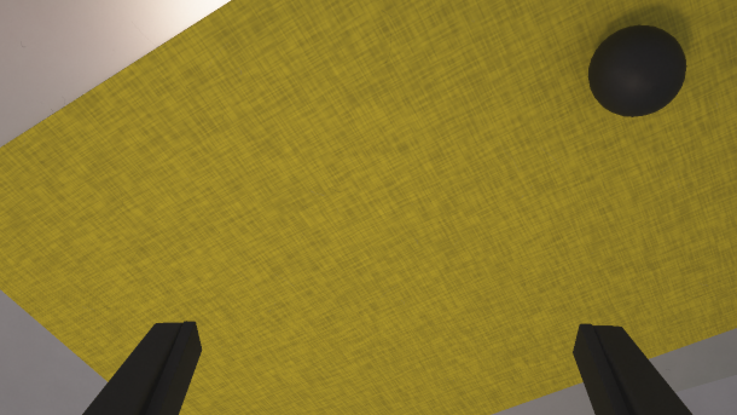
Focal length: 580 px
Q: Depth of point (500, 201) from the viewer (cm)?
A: about 33.7 centimetres
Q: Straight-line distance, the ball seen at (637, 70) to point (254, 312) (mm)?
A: about 265 millimetres
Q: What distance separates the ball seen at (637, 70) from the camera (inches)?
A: about 10.1 inches
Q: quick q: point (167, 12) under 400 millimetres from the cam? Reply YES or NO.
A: YES
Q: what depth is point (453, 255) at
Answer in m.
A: about 0.358 metres
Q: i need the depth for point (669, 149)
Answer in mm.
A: about 319 millimetres
